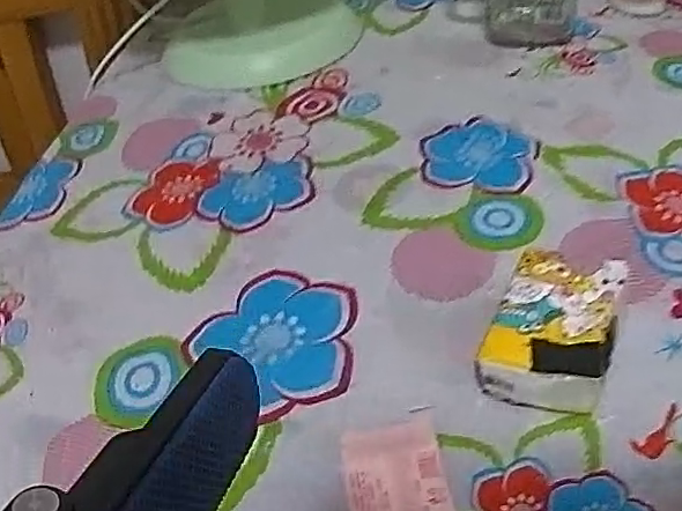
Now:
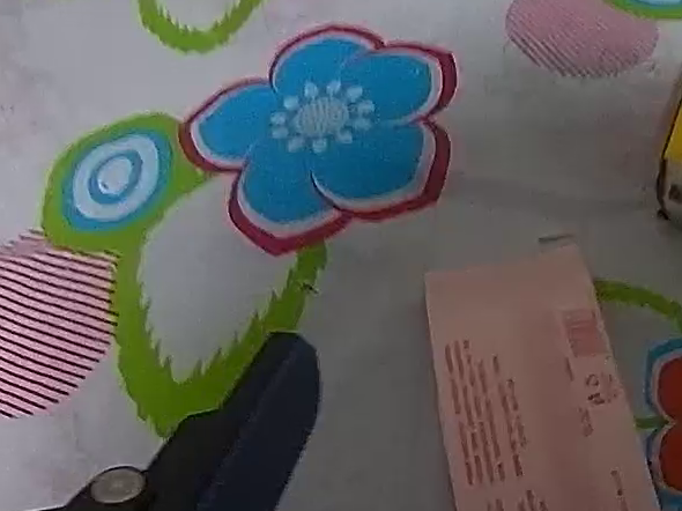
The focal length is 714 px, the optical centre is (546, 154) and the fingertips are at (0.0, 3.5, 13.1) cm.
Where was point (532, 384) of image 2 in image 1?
[398, 494]
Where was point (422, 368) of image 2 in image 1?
[338, 487]
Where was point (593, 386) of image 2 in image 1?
[432, 494]
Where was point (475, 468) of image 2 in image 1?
out of view
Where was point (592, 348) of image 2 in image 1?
[432, 473]
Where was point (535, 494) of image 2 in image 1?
out of view
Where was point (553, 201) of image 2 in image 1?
[417, 387]
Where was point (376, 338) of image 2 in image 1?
[312, 473]
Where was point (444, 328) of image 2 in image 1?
[350, 465]
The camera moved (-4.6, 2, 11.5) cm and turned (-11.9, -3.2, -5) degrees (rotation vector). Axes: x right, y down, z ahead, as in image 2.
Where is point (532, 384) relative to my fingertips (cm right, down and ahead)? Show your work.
Same point in image 1: (398, 494)
Lens distortion: too large to triangulate
Depth ≈ 14.3 cm
Right of the camera ≈ -0.3 cm
Down from the camera ≈ 4.8 cm
From the fingertips = (right, down, depth) - fingertips = (-0.3, 4.8, 14.3) - (0.0, 3.5, 13.1) = (-0.3, 1.3, 1.2) cm
Would closing now pinch that exact spot? maybe
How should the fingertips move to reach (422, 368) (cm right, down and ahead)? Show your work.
Same point in image 1: (338, 487)
Lens distortion: too large to triangulate
Depth ≈ 15.3 cm
Right of the camera ≈ -2.8 cm
Down from the camera ≈ 4.8 cm
From the fingertips = (right, down, depth) - fingertips = (-2.8, 4.8, 15.3) - (0.0, 3.5, 13.1) = (-2.8, 1.3, 2.2) cm
Would closing now pinch that exact spot? no
